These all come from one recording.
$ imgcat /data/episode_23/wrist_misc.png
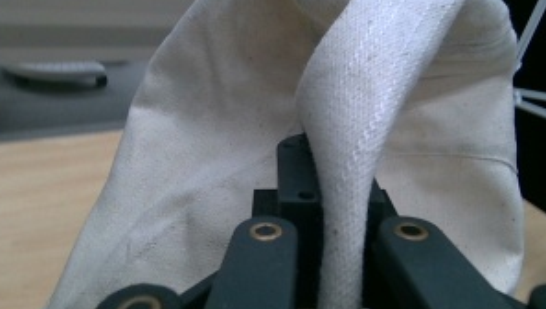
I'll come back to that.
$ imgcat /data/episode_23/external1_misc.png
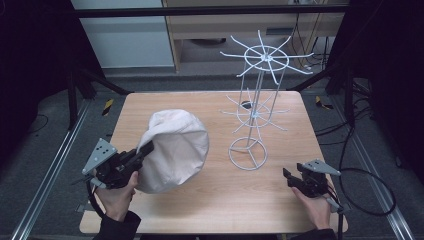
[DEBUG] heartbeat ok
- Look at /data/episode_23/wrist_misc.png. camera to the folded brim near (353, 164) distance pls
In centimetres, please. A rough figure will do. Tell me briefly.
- About 8 cm.
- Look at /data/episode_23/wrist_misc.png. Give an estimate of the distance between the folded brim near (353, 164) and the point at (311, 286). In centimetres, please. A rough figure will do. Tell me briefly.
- About 3 cm, straight-line.
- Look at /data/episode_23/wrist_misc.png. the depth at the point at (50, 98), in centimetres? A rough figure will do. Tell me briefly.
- 171 cm or so.
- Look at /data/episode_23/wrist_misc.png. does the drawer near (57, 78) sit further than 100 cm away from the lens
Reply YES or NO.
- YES
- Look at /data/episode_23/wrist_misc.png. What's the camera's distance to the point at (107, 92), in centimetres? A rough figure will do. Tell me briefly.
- 183 cm, roughly.
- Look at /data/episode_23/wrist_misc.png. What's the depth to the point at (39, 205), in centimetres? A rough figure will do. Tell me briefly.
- Depth: 42 cm.
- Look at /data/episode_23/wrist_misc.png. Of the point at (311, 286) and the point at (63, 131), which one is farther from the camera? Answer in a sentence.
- The point at (63, 131) is further away.
